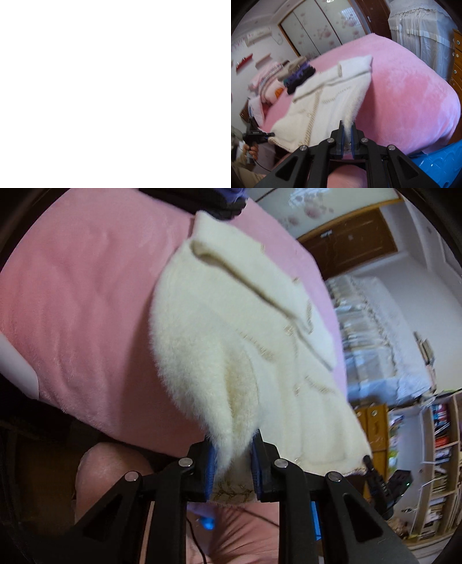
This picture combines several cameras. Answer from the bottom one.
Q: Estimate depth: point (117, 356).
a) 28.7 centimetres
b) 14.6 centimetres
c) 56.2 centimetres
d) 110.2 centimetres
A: b
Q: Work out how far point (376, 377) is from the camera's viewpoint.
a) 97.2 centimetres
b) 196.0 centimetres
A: a
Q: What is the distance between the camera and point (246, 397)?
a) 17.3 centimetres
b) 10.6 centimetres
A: b
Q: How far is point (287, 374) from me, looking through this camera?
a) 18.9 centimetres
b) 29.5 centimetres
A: b
